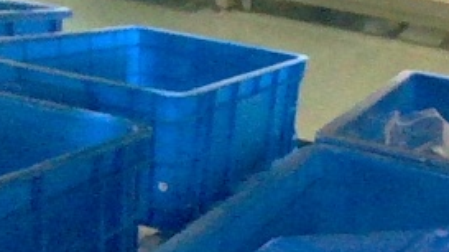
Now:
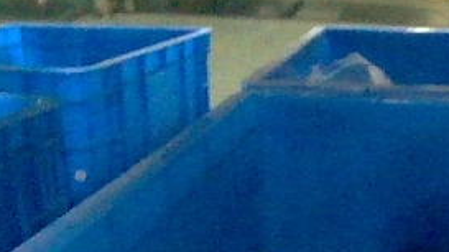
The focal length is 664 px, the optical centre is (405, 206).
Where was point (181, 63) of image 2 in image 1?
[273, 88]
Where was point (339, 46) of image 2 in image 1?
[424, 93]
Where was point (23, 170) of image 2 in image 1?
[110, 189]
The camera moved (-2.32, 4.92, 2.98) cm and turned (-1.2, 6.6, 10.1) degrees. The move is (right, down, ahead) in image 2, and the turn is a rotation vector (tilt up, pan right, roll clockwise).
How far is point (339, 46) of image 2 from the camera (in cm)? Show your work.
Same point in image 1: (424, 93)
Lens distortion: small
With the camera's turn undone = (424, 93) rotated by (1.2, -6.6, -10.1) degrees = (326, 83)
Disparity in y = 83 - 46 = 37 px
Pixels from centre = 83 - 206 = -123 px
Depth = (focal length × move down - pixels from centre × move ahead) / disparity = (664 × 4.92 - (-123) × 2.98) / 37 = (3266.88 - (-366.54)) / 37 = 3633.42 / 37 = 98.2 cm
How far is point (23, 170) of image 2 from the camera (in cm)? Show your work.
Same point in image 1: (110, 189)
Lens distortion: small
With the camera's turn undone = (110, 189) rotated by (1.2, -6.6, -10.1) degrees = (14, 236)
Disparity in y = 236 - 170 = 66 px
Pixels from centre = 236 - 206 = 30 px
Depth = (focal length × move down - pixels from centre × move ahead) / disparity = (664 × 4.92 - 30 × 2.98) / 66 = (3266.88 - 89.4) / 66 = 3177.48 / 66 = 48.1 cm
